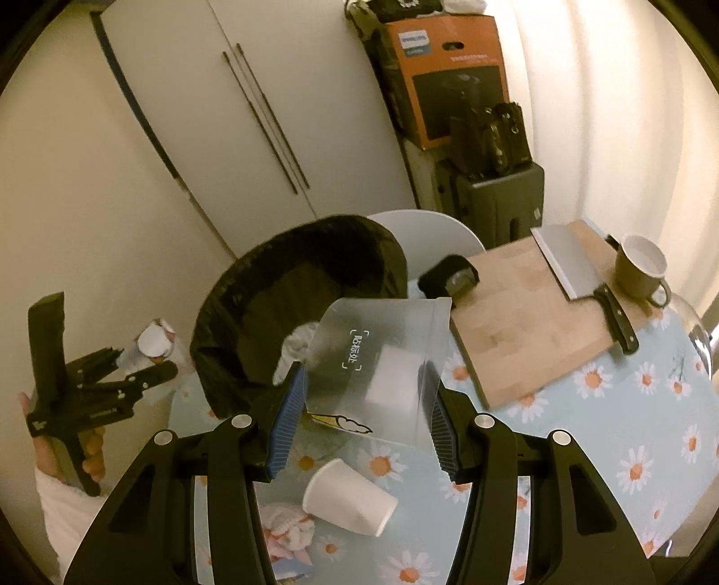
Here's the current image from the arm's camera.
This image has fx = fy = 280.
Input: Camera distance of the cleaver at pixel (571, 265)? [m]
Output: 0.353 metres
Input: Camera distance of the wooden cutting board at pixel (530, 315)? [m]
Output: 0.339 metres
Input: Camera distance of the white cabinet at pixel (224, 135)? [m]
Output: 0.956 metres
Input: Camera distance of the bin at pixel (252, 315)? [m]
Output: 0.384 metres
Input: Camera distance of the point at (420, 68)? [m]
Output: 0.672 metres
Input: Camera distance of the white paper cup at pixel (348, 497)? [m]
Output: 0.235 metres
